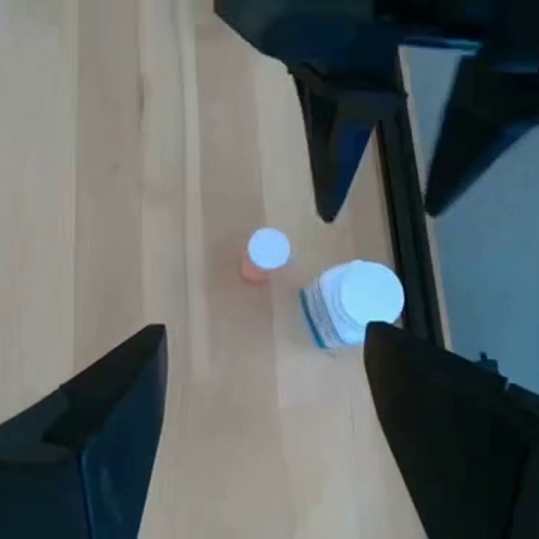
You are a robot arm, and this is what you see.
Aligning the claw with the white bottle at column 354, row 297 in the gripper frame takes 6cm right and 6cm down.
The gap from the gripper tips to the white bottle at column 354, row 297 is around 18cm.
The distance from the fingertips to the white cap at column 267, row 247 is 20cm.
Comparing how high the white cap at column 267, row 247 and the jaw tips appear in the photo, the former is higher.
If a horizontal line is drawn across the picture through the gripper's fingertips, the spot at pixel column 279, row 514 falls below it.
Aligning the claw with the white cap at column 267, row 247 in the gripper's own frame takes 1cm right and 4cm down.
